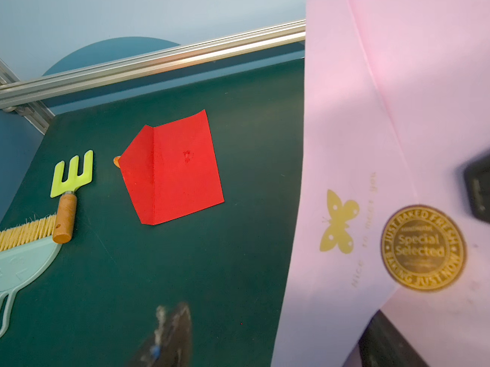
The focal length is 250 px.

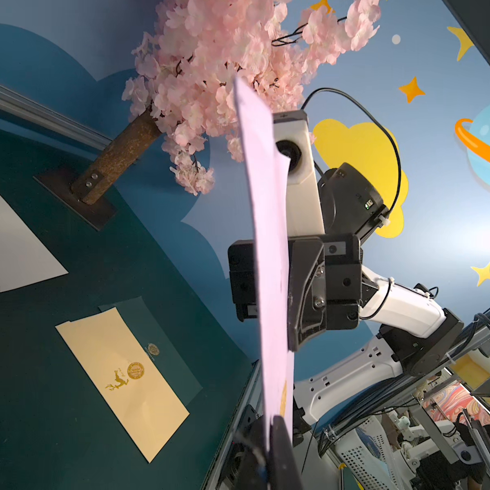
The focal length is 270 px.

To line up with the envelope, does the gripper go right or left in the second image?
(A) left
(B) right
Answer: A
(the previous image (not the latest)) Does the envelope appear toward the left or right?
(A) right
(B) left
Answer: A
